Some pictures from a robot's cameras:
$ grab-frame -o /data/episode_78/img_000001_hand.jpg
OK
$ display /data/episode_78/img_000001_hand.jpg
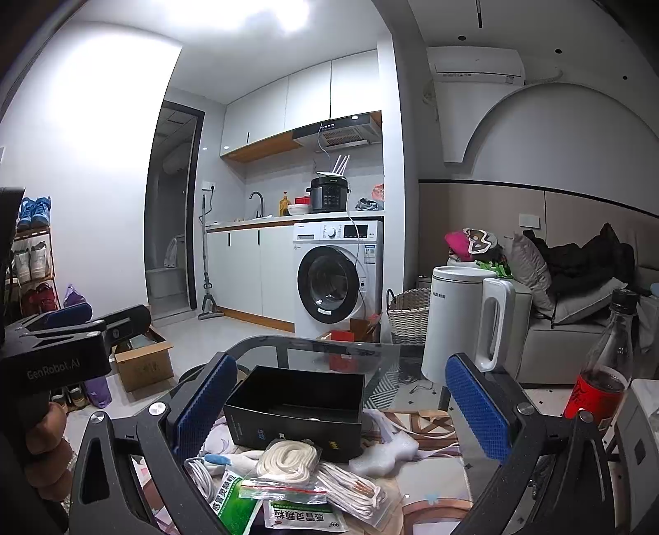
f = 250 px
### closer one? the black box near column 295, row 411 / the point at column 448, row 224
The black box near column 295, row 411 is closer to the camera.

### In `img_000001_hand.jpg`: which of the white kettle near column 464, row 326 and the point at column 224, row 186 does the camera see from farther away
Probably the point at column 224, row 186.

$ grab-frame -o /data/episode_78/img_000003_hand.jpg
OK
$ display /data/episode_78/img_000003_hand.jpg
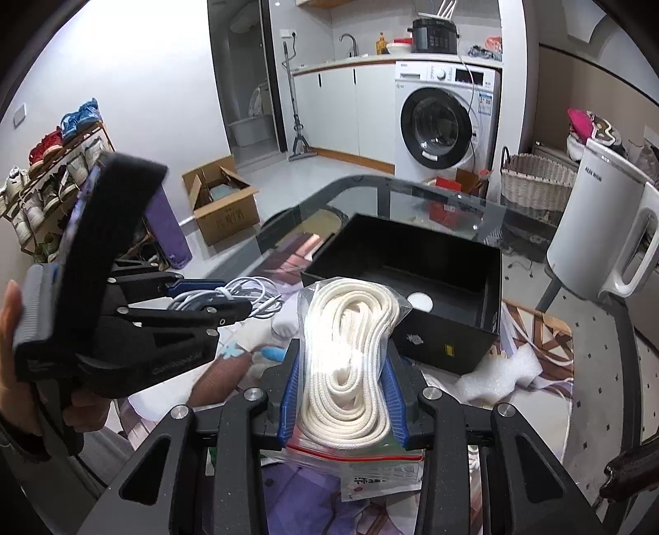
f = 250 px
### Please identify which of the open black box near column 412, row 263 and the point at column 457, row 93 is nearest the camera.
That's the open black box near column 412, row 263.

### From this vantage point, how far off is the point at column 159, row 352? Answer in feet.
Depth: 0.3 feet.

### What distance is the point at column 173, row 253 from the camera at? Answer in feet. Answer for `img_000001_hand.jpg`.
6.9 feet.

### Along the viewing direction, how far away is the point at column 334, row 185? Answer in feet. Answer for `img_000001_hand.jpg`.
It's 5.4 feet away.

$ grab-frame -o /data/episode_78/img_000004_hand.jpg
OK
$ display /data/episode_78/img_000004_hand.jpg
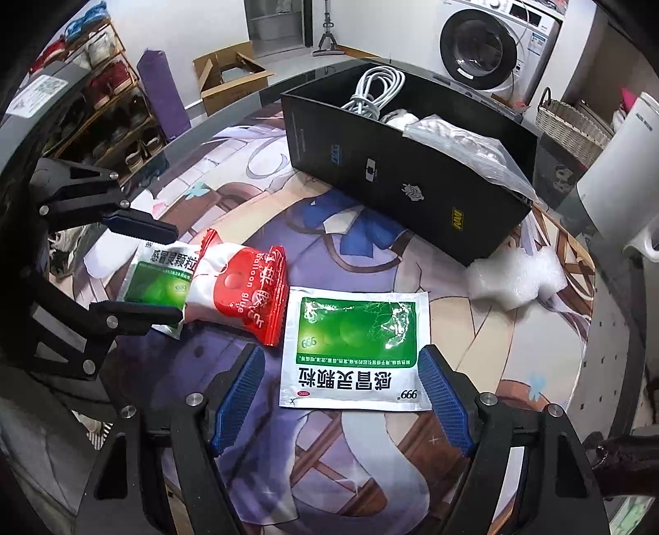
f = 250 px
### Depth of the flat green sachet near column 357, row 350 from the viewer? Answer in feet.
About 0.5 feet.

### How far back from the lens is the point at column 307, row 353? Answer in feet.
About 0.4 feet.

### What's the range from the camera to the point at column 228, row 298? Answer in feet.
About 0.4 feet.

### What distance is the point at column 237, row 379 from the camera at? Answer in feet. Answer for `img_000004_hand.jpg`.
About 0.3 feet from the camera.

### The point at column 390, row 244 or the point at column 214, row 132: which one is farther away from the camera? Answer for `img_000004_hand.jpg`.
The farther one is the point at column 214, row 132.

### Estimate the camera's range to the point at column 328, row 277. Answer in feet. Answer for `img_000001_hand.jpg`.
I'd estimate 5.5 feet.

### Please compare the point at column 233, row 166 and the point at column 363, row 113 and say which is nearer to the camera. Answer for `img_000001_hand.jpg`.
Going with the point at column 363, row 113.

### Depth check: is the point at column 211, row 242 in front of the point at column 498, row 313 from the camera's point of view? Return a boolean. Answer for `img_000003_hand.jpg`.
false

